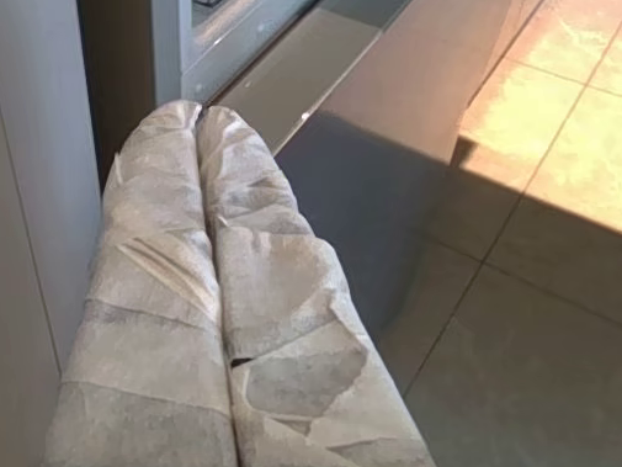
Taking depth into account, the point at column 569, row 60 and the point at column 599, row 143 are 21.1 centimetres apart.
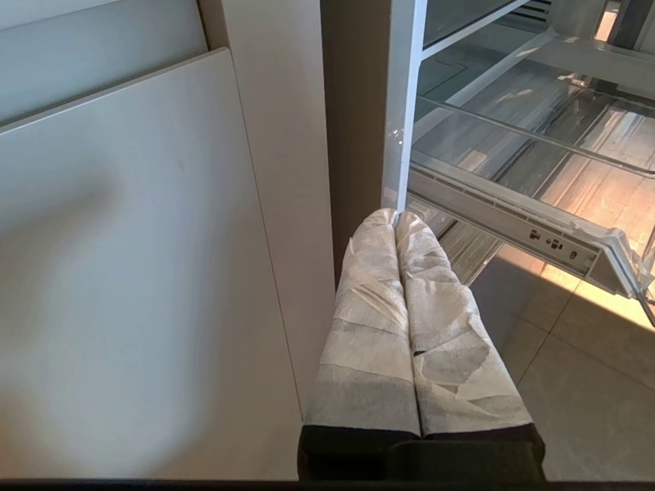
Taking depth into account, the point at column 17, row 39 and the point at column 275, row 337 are 24.1 centimetres apart.
